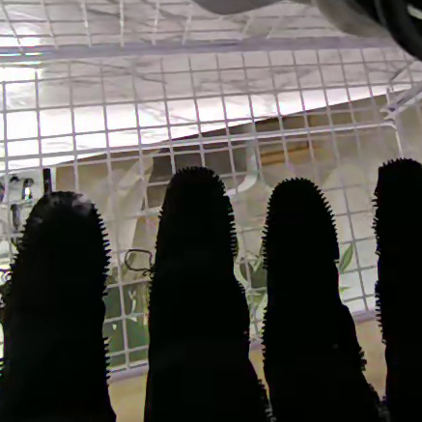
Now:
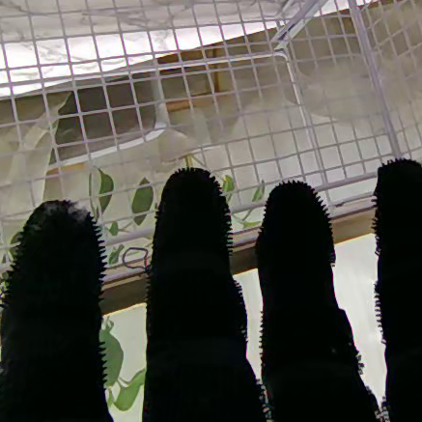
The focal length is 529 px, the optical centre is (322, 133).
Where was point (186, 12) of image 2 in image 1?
[298, 80]
